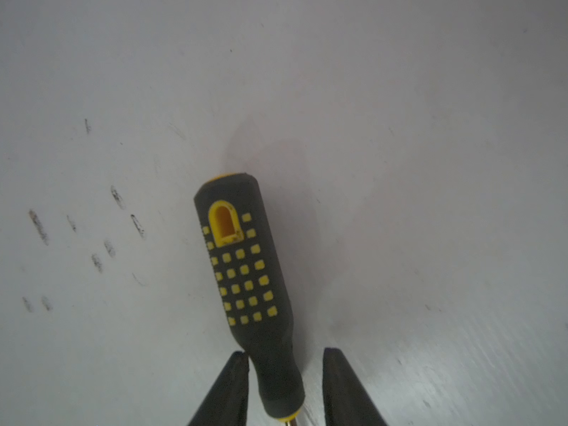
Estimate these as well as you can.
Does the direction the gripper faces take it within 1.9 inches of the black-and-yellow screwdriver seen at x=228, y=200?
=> no
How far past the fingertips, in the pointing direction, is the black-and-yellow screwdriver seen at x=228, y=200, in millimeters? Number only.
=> 17
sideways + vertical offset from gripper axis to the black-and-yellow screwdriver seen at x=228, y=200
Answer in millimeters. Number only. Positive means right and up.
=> (-20, 57)
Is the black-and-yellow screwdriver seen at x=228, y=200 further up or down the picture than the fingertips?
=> up
